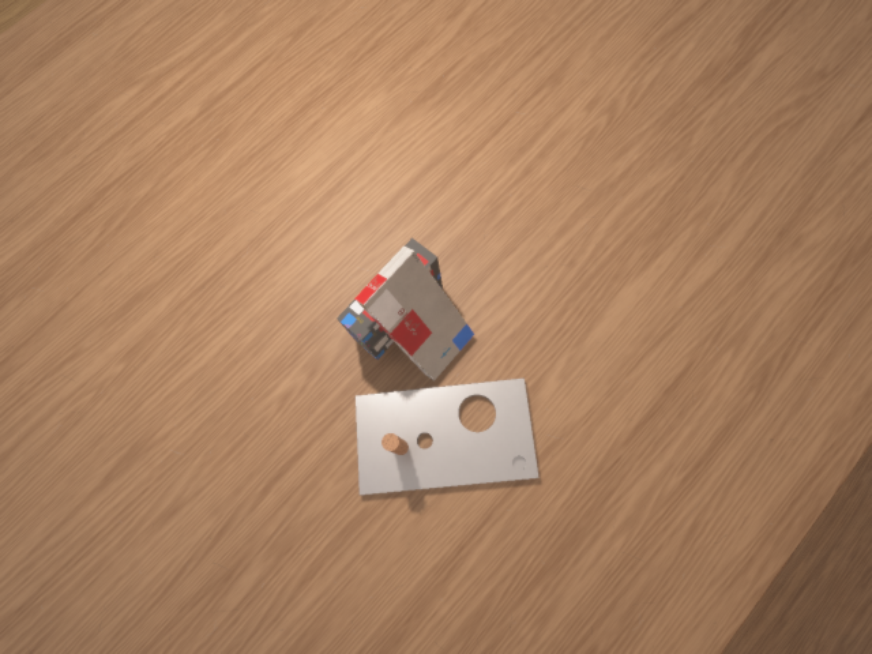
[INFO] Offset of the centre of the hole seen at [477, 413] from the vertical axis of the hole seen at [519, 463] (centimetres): 5.9 centimetres
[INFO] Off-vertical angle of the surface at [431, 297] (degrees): 32 degrees
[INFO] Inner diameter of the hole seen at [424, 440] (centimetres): 1.5 centimetres
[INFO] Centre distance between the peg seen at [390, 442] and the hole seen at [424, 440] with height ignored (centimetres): 2.3 centimetres
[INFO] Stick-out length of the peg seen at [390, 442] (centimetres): 6.1 centimetres
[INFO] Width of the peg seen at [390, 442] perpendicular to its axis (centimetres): 1.5 centimetres
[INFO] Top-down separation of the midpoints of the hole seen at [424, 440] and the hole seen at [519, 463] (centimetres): 8.9 centimetres
